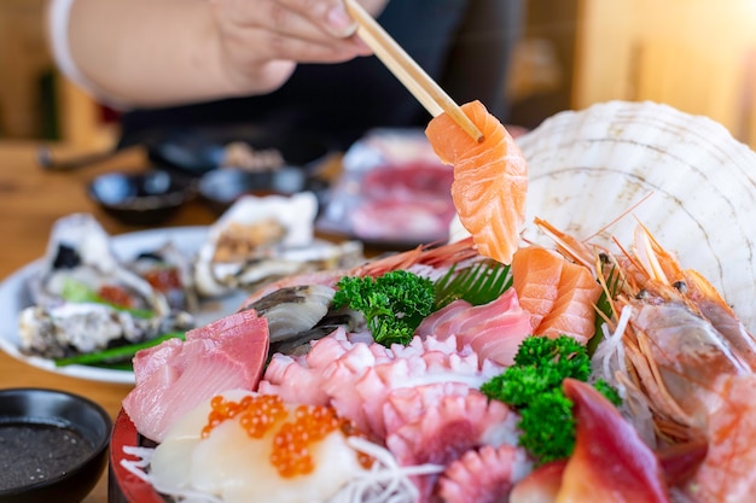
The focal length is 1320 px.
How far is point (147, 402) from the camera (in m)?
0.525
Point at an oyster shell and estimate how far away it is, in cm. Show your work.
Position in the image: (266, 245)
Endpoints: (196, 259), (358, 241)
Size in the image = √((358 − 196)² + (259 − 241)²) = 163 px
Actual size ≈ 10.7 cm
Depth = focal length × actual size ÷ size in the image = 1320 × 10.7 ÷ 163 = 86.7 cm
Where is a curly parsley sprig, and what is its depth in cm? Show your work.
Position in the image: (545, 393)
Endpoints: (542, 462), (547, 338)
Size in the image = √((547 − 542)² + (462 − 338)²) = 124 px
Actual size ≈ 4.6 cm
Depth = focal length × actual size ÷ size in the image = 1320 × 4.6 ÷ 124 = 49.0 cm
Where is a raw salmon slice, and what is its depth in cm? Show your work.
Position in the image: (484, 180)
Endpoints: (461, 106), (511, 261)
Size in the image = √((511 − 461)² + (261 − 106)²) = 163 px
Actual size ≈ 6.8 cm
Depth = focal length × actual size ÷ size in the image = 1320 × 6.8 ÷ 163 = 55.1 cm
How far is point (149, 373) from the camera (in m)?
0.541
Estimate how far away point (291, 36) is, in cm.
74.5
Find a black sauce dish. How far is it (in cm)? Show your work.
Position in the image: (256, 185)
Endpoints: (197, 188), (325, 180)
Size in the image = √((325 − 197)² + (188 − 180)²) = 128 px
Actual size ≈ 10.0 cm
Depth = focal length × actual size ÷ size in the image = 1320 × 10.0 ÷ 128 = 103.1 cm
